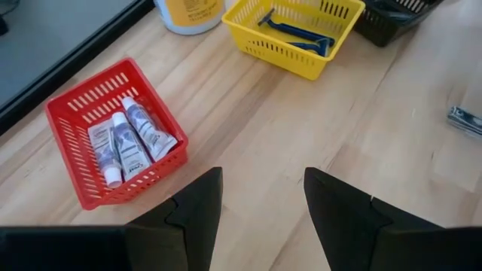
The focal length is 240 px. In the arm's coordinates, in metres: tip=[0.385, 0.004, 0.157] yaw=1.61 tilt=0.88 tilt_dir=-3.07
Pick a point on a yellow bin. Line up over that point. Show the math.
Yellow bin: at (297, 34)
Spot straight below the gripper: (260, 236)
Error right in the image: about 0.064 m
Error up in the image: about 0.274 m
Image right, in the arm's axes = (cos(yaw), sin(yaw)) = (cos(1.61), sin(1.61)) = (-0.039, 0.999)
Image up, in the arm's axes = (-sin(yaw), cos(yaw)) = (-0.999, -0.039)
Move = error right * image right + error up * image up = 0.064 * (-0.039, 0.999) + 0.274 * (-0.999, -0.039) = (-0.276, 0.053) m
New position = tip + move = (0.385, 0.004) + (-0.276, 0.053) = (0.109, 0.057) m
Length of the move = sqrt((-0.276)^2 + 0.053^2) = 0.281 m
Already lined up (within 0.02 m)? 0.281 >= 0.02, so no
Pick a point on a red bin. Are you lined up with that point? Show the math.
Red bin: at (113, 139)
Spot straight below the gripper: (260, 236)
Error right in the image: about -0.174 m
Error up in the image: about 0.108 m
Image right, in the arm's axes = (cos(yaw), sin(yaw)) = (cos(1.61), sin(1.61)) = (-0.039, 0.999)
Image up, in the arm's axes = (-sin(yaw), cos(yaw)) = (-0.999, -0.039)
Move = error right * image right + error up * image up = -0.174 * (-0.039, 0.999) + 0.108 * (-0.999, -0.039) = (-0.101, -0.178) m
New position = tip + move = (0.385, 0.004) + (-0.101, -0.178) = (0.284, -0.174) m
Length of the move = sqrt((-0.101)^2 + (-0.178)^2) = 0.205 m
Lined up (within 0.02 m)? 0.205 >= 0.02, so no
